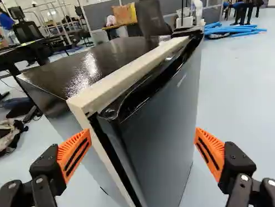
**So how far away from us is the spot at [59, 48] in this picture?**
4785 mm.

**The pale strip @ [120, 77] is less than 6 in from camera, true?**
No.

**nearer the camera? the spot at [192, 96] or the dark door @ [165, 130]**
The dark door @ [165, 130].

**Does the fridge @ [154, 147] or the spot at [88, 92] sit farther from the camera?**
The fridge @ [154, 147].

